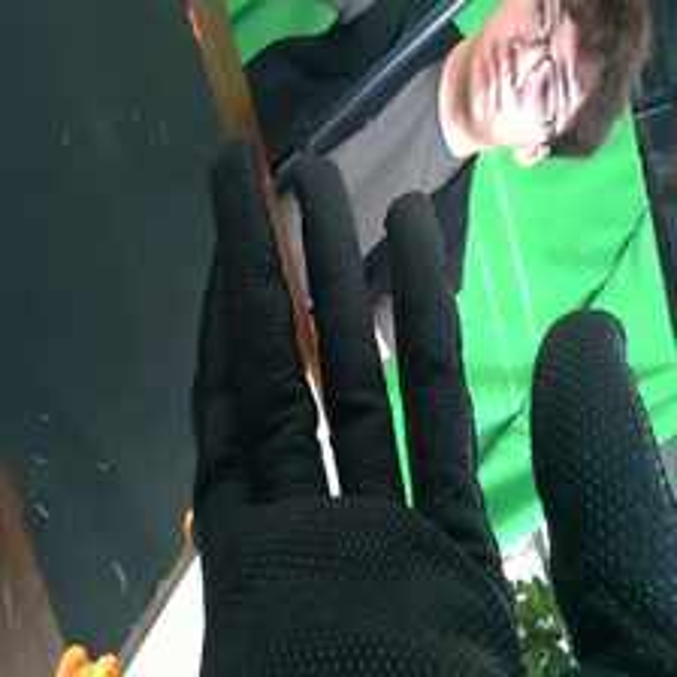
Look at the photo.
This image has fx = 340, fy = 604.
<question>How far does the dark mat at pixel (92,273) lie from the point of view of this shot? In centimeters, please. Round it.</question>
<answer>Maybe 20 centimeters.</answer>
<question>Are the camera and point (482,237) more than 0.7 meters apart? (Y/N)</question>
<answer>Y</answer>
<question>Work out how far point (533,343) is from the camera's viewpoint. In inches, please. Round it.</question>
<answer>Somewhere near 53 inches.</answer>
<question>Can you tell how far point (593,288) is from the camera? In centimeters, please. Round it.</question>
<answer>Depth: 129 centimeters.</answer>
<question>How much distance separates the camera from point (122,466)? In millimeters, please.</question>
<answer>Roughly 186 millimeters from the viewpoint.</answer>
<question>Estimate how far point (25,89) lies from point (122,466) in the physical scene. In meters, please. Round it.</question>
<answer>Looks like 0.13 meters.</answer>
